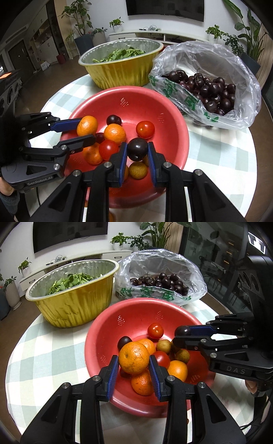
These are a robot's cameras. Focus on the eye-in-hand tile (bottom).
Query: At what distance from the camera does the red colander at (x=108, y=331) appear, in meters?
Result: Approximately 0.167 m
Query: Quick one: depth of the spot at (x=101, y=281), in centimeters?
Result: Approximately 16.7 cm
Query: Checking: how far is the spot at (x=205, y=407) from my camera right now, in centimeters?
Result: Approximately 4.1 cm
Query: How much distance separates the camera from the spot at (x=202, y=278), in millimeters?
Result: Approximately 219 mm
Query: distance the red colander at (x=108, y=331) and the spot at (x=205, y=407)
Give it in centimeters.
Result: Approximately 15.9 cm
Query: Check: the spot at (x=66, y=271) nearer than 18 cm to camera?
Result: No
